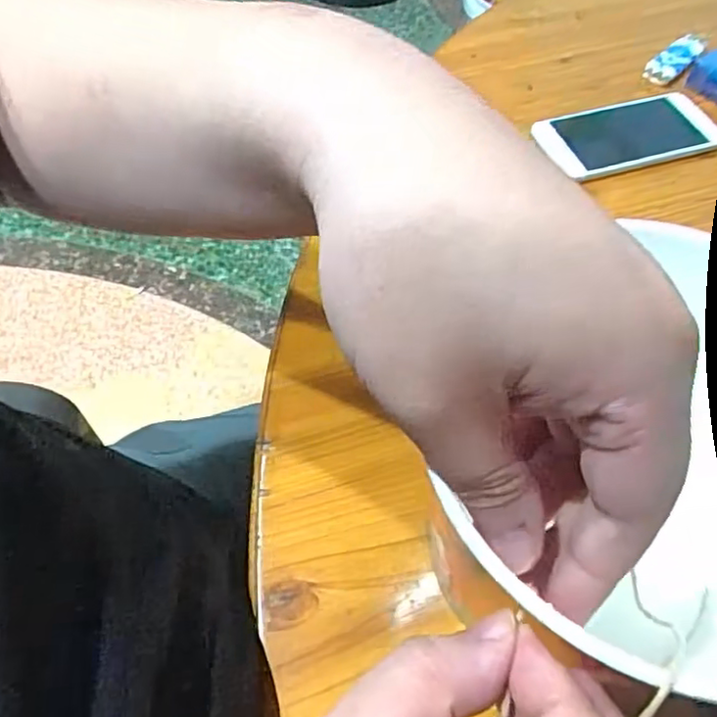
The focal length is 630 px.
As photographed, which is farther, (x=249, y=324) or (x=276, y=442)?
(x=249, y=324)

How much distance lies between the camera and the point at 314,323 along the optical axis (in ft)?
1.253

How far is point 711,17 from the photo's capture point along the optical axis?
1.785 feet

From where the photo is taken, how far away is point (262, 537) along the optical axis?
31.0cm

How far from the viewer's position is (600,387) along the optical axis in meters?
0.141

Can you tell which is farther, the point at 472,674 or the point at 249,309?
the point at 249,309

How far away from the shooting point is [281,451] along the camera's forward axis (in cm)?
33.4

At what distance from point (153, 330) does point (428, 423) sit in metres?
1.237

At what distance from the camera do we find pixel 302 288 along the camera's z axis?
15.61 inches

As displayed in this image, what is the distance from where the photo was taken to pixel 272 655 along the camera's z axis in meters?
0.282

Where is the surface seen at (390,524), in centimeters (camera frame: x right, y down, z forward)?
(1.6, 8.3, 31.5)

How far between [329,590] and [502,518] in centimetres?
14.7

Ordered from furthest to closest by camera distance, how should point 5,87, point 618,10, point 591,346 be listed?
point 618,10 → point 5,87 → point 591,346

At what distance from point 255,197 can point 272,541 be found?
17.7cm

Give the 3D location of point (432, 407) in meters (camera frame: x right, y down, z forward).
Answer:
(0.018, 0.012, 0.153)

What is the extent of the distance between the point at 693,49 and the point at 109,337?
1.135 meters

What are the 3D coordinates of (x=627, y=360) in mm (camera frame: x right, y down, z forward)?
(59, 1, 138)

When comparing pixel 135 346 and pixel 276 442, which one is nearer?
pixel 276 442

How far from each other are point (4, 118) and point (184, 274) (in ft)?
3.813

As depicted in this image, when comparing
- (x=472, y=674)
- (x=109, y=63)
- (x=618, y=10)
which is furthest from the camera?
(x=618, y=10)

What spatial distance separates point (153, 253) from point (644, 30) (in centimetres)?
113.3

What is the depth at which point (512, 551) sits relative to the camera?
176 millimetres

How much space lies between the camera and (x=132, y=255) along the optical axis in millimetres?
1409
